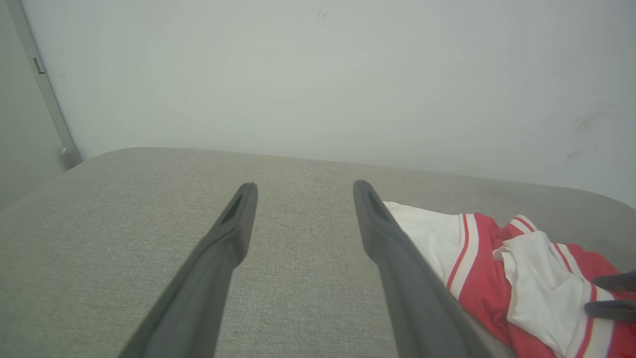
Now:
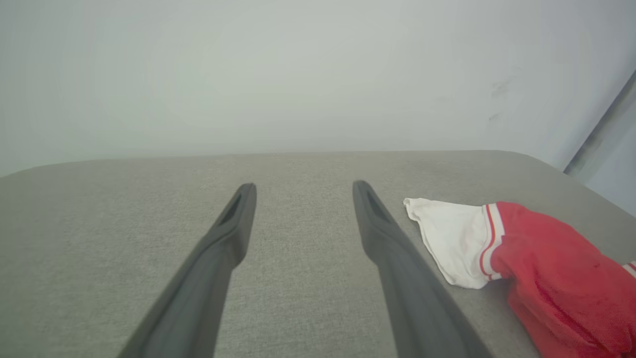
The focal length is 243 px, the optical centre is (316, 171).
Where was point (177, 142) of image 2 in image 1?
[250, 143]
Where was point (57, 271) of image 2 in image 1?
[162, 235]
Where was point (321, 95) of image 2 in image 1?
[391, 112]
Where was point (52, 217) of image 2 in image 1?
[156, 189]
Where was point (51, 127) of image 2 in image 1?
[150, 116]
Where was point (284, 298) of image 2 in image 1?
[367, 296]
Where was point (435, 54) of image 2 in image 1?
[515, 82]
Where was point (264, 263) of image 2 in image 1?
[346, 260]
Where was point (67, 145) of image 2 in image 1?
[159, 134]
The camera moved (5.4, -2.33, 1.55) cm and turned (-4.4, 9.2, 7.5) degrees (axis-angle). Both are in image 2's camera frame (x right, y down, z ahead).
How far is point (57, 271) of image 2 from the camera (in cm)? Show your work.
Same point in image 1: (162, 235)
Lens distortion: too large to triangulate
Depth by eye ≈ 22.2 cm
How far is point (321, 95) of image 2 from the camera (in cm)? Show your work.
Same point in image 1: (391, 112)
Lens distortion: small
Without the rotation = (391, 112) rotated by (4.4, -9.2, -7.5) degrees = (342, 87)
Shift in x = 342 - 321 = 21 px
Pixels from centre = 342 - 316 = 26 px
Depth = (focal length * move right - pixels from centre * move ahead) / shift = (243 * 5.4 - 26 * 1.55) / 21 = (1312.2 - 40.3) / 21 = 1271.9 / 21 = 60.6 cm
